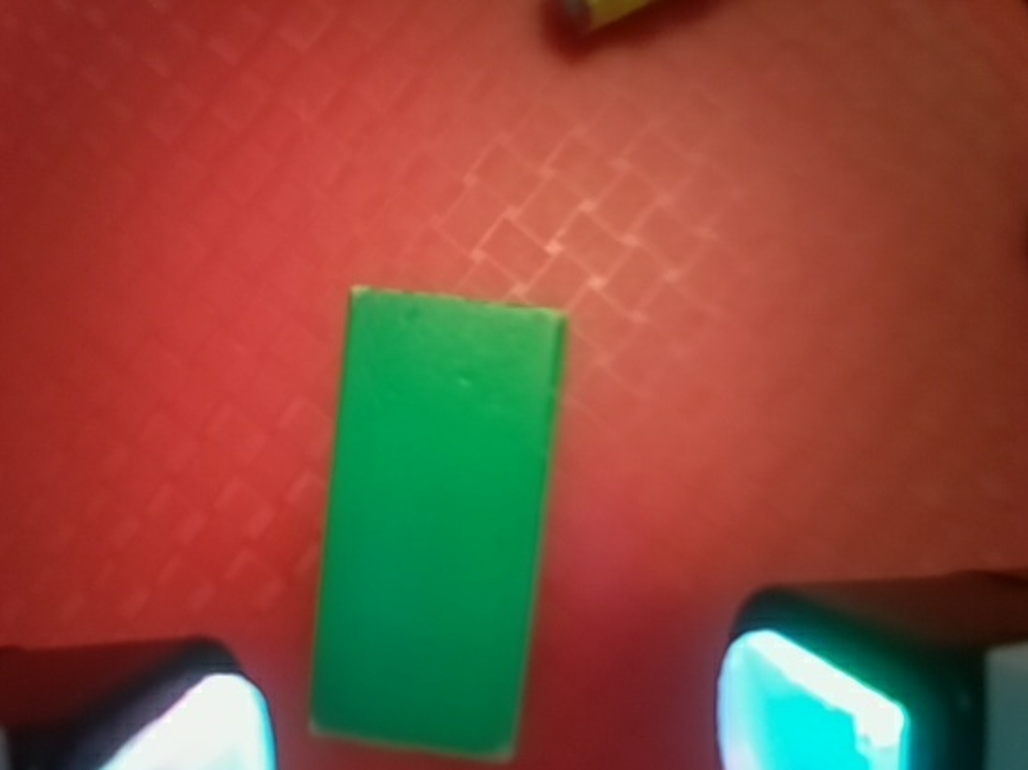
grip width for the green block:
3 cm
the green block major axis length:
6 cm
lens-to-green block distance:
8 cm
